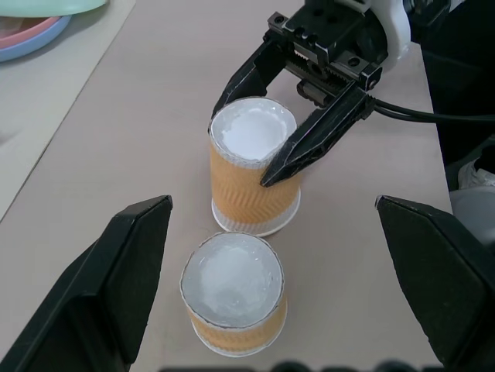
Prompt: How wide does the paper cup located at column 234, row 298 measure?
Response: approximately 5.1cm

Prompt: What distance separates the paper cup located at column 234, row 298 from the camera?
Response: approximately 15.2cm

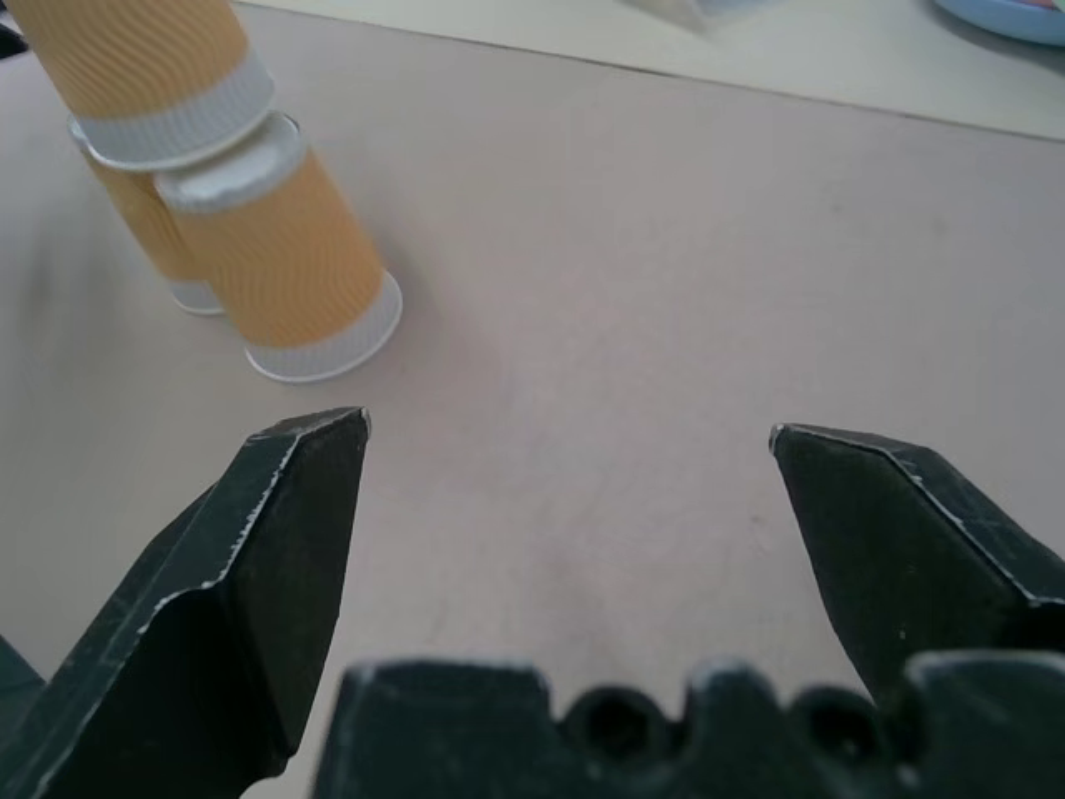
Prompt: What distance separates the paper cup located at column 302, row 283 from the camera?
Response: approximately 23.6cm

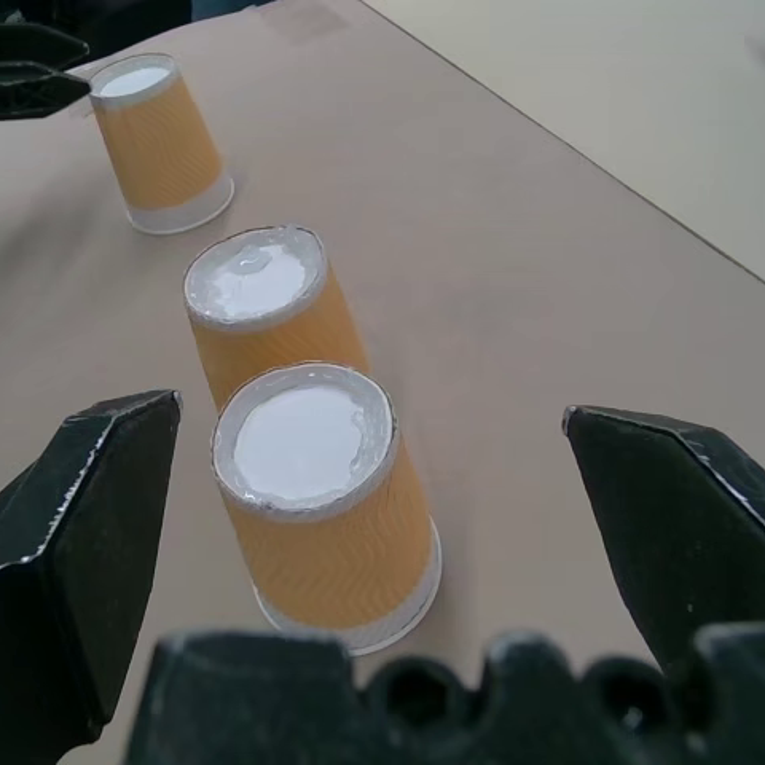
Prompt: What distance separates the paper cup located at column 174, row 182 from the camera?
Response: approximately 37.0cm

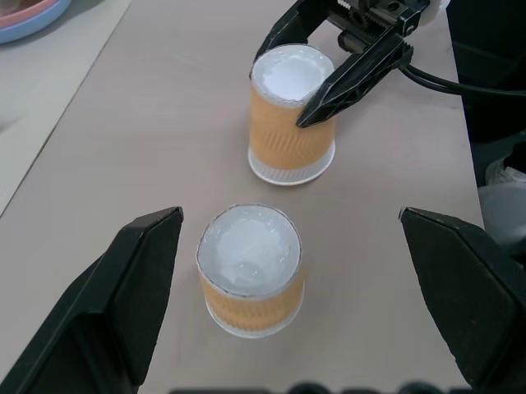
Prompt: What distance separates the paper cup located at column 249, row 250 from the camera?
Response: approximately 16.5cm

